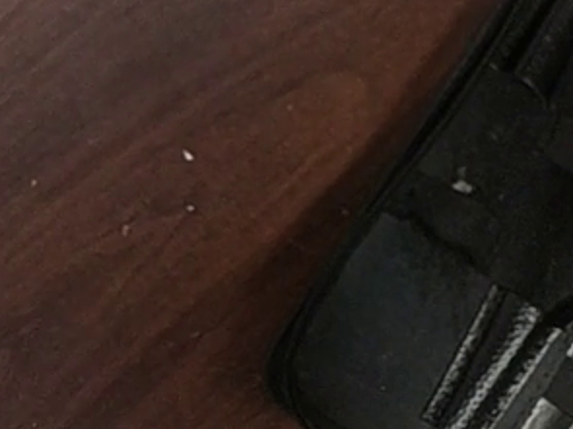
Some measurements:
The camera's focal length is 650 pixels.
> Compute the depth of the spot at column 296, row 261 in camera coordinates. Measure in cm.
Estimated at 24.8 centimeters.
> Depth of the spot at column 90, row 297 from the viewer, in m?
The depth is 0.258 meters.
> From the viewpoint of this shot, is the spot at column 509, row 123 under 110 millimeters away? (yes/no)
no
